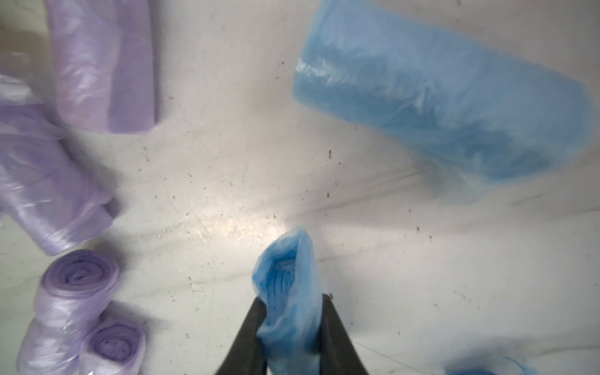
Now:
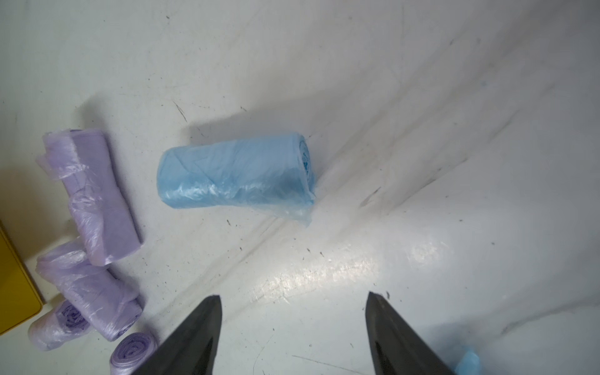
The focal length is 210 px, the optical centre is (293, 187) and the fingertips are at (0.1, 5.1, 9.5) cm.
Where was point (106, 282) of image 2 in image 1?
[59, 160]
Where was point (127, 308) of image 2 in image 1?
[96, 214]
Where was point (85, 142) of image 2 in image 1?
out of view
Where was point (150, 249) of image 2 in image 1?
[166, 140]
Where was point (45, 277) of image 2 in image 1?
out of view
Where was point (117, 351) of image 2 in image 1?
[55, 269]
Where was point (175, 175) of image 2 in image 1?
[352, 42]
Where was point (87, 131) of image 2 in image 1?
out of view
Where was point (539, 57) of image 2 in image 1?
out of view
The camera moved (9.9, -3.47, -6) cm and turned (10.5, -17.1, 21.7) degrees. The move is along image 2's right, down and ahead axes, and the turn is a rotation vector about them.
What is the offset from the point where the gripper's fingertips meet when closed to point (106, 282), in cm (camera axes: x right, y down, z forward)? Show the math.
Same point in image 1: (59, 160)
Lens distortion: small
Without the rotation = (59, 160) rotated by (-10.5, 17.1, -21.7) degrees = (173, 260)
Shift in x = 173 − 106 = 67 px
Pixels from centre = 173 − 293 = -120 px
Depth = (focal length × move right − pixels from centre × move ahead) / shift = (210 × 9.9 − (-120) × (-6)) / 67 = (2079 − 720) / 67 = 1359 / 67 = 20.3 cm
Right of the camera ≈ -18.2 cm
Down from the camera ≈ 8.6 cm
From the fingertips = (right, down, depth) − fingertips = (-18.2, 8.6, 20.3) − (0.1, 5.1, 9.5) = (-18.3, 3.5, 10.8) cm
If I closed now, would that point be between the fingertips? no
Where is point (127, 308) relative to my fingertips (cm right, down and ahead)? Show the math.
Same point in image 1: (96, 214)
Lens distortion: small
Without the rotation = (96, 214) rotated by (-10.5, 17.1, -21.7) degrees = (207, 297)
Shift in x = 207 − 127 = 80 px
Pixels from centre = 207 − 293 = -86 px
Depth = (focal length × move right − pixels from centre × move ahead) / shift = (210 × 9.9 − (-86) × (-6)) / 80 = (2079 − 516) / 80 = 1563 / 80 = 19.5 cm
Right of the camera ≈ -15.5 cm
Down from the camera ≈ 10.5 cm
From the fingertips = (right, down, depth) − fingertips = (-15.5, 10.5, 19.5) − (0.1, 5.1, 9.5) = (-15.6, 5.4, 10.0) cm
If I closed now, would that point be between the fingertips? no
